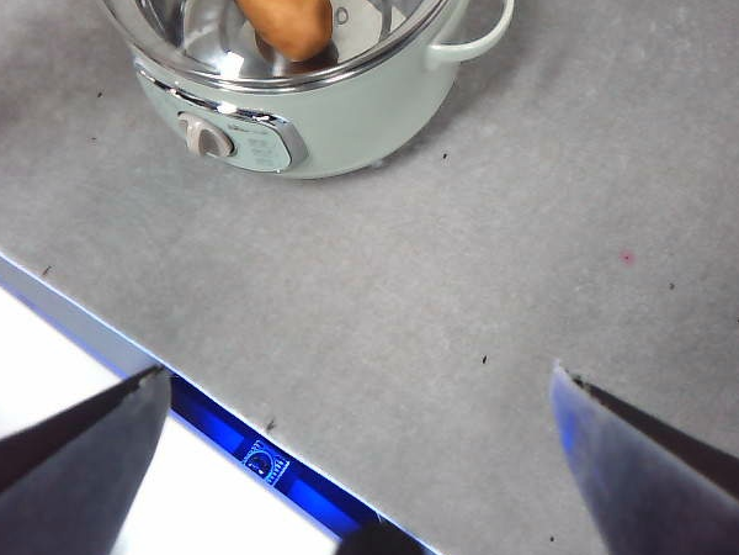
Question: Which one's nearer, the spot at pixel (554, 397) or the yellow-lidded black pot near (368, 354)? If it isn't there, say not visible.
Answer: not visible

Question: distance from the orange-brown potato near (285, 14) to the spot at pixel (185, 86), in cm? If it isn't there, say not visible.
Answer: 8.9 cm.

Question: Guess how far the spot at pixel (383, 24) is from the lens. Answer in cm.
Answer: 45.8 cm.

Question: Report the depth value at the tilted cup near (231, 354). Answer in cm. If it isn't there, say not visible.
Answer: not visible

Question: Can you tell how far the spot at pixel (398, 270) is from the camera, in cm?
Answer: 43.0 cm.

